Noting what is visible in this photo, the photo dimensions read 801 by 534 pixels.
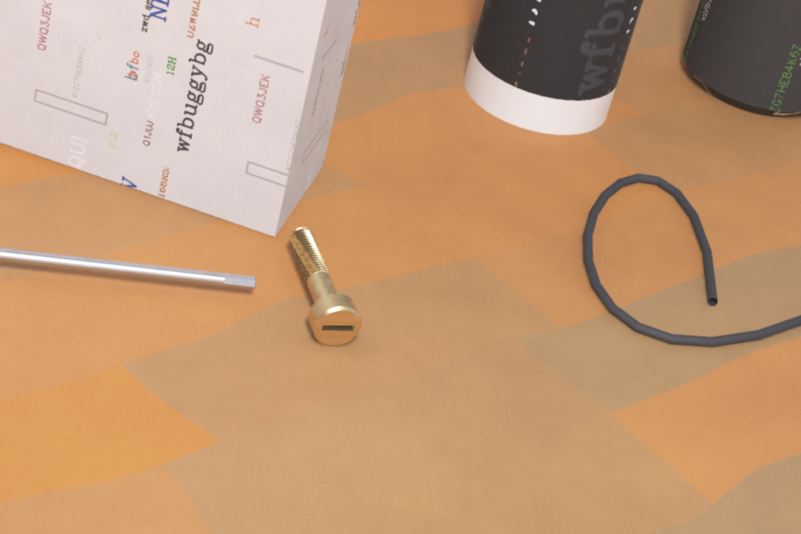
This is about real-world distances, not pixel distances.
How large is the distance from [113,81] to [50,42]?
23 millimetres

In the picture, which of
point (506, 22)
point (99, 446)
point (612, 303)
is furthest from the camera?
point (506, 22)

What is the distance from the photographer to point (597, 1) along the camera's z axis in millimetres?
750

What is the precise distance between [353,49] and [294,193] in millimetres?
130

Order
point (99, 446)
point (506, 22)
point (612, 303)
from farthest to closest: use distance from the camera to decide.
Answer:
1. point (506, 22)
2. point (612, 303)
3. point (99, 446)

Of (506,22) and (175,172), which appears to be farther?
(506,22)

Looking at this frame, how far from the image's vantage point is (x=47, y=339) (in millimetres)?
609

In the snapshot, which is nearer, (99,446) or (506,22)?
(99,446)

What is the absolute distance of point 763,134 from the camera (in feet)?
2.681

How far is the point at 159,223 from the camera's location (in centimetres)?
67.2

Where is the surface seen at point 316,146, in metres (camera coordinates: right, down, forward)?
(-0.028, -0.041, 0.698)

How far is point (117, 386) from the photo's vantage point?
0.597m

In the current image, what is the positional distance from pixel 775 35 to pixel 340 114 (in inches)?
6.99

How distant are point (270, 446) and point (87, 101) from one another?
149 mm

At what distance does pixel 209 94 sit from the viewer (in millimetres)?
659

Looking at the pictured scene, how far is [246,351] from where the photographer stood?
2.050 feet

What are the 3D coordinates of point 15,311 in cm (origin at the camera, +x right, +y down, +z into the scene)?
(-11.4, 1.3, 61.6)

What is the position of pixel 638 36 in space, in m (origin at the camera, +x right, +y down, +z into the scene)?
(0.100, -0.096, 0.867)

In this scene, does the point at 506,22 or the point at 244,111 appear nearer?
the point at 244,111

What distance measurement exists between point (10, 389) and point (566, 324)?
7.37 inches

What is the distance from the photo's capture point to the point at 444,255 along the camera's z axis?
69.3 centimetres

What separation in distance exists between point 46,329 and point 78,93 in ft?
0.314

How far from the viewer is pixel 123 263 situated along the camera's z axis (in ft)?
2.083
